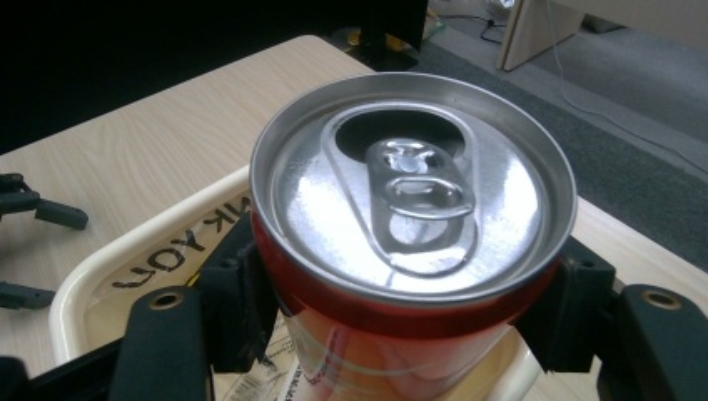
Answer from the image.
(1) In this photo, does the spot at pixel x=212, y=164 lie less than 600 millimetres from the point the shot was taken from? Reply YES or NO.
Solution: YES.
(2) Which of the spot at pixel x=242, y=35 and the spot at pixel x=62, y=112 is at the greater distance from the camera?
Solution: The spot at pixel x=242, y=35.
(3) Judge whether the spot at pixel x=224, y=19 lies more than 1300 millimetres away from the camera. Reply YES or NO.
Solution: NO.
(4) Can you tell how far the spot at pixel x=546, y=22 is from the camera (millimetres)?
Solution: About 1564 millimetres.
(5) Give the 3D distance separating the spot at pixel x=546, y=22 and the spot at pixel x=224, y=19. [millimetres]
Solution: About 1351 millimetres.
(6) Camera-to-spot at pixel x=96, y=324 range (millimetres)?
Solution: About 159 millimetres.
